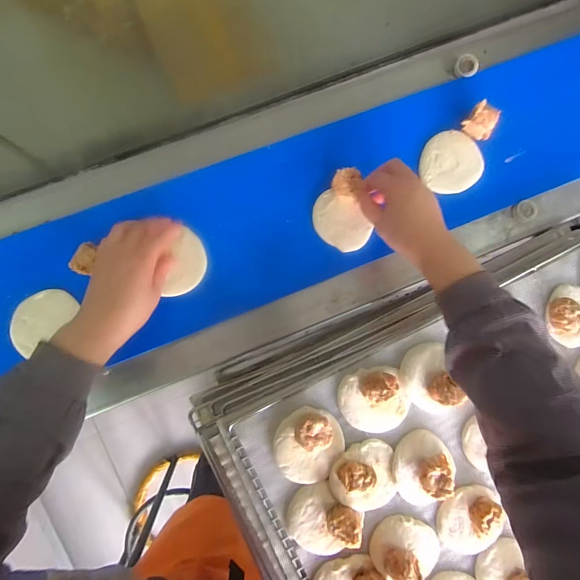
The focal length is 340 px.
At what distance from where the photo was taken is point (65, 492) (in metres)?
1.084

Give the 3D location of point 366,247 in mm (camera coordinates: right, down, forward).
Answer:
(103, -58, 458)

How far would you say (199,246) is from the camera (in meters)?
0.441

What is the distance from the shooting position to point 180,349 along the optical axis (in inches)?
18.09

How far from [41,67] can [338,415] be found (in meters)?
1.863

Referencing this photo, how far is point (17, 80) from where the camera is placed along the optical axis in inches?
55.95

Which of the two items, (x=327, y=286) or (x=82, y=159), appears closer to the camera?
(x=327, y=286)

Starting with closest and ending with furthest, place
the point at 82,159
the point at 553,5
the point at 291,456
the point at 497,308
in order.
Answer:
the point at 497,308 → the point at 291,456 → the point at 82,159 → the point at 553,5

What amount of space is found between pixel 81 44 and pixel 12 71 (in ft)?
0.993

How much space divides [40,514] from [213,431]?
103.9 cm

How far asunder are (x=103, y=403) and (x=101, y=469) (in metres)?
0.948

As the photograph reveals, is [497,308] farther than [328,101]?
No

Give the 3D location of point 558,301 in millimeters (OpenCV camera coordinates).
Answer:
(339, 14, 427)

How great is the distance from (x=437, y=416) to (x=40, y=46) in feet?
6.504

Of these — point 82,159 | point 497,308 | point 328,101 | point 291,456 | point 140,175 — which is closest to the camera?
point 497,308

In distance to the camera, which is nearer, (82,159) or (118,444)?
(82,159)

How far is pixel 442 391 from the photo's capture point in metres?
0.405

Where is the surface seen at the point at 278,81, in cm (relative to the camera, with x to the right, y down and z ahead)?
(-3.3, -62.1, 100.5)

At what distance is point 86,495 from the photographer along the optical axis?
1115 millimetres

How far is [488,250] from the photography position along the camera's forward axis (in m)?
0.491

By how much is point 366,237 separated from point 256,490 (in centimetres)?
34.7

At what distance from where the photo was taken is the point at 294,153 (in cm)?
46.2

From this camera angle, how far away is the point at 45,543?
3.341 feet
